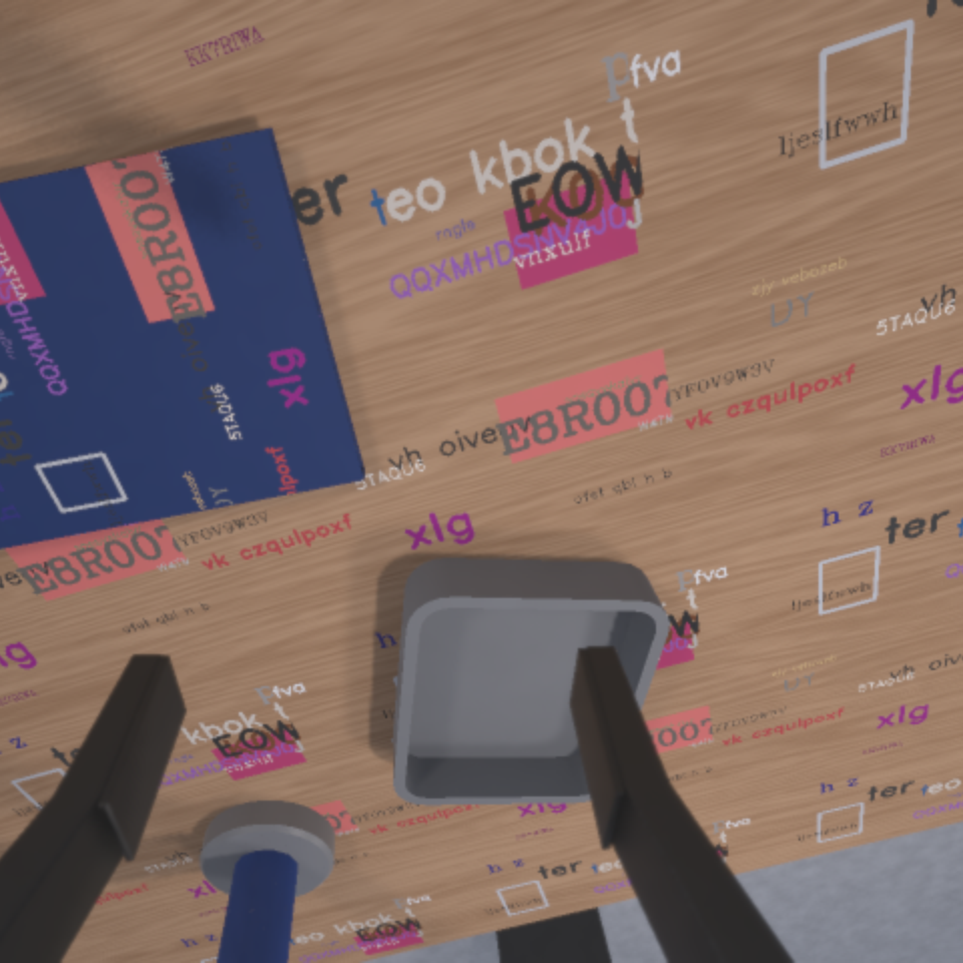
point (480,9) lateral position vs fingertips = Right 1.2 inches.
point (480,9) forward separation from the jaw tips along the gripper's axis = 7.8 inches.
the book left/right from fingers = Left 5.2 inches.
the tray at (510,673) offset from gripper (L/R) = Right 2.3 inches.
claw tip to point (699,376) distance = 9.6 inches.
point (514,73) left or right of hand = Right.
